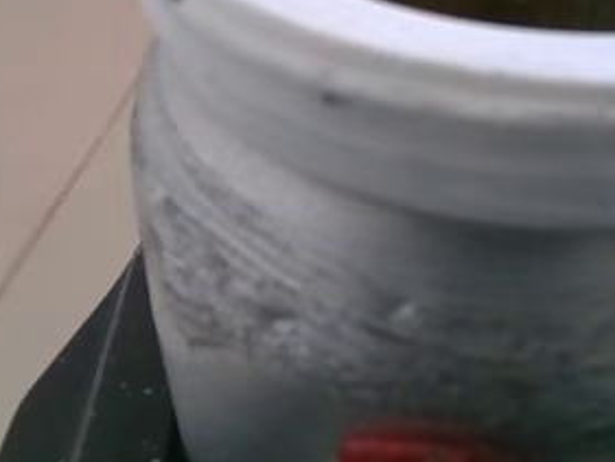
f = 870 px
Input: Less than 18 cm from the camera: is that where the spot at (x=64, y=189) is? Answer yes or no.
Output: no
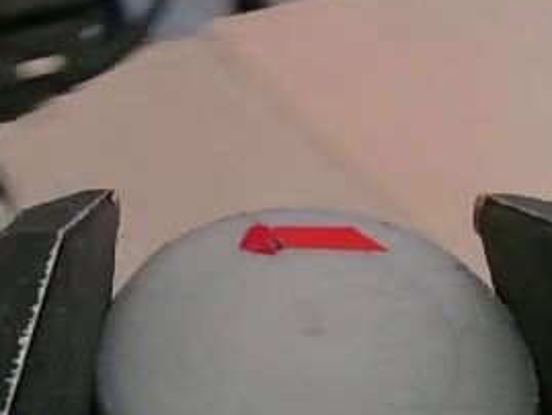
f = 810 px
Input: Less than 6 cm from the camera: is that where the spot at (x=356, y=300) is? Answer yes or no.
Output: no
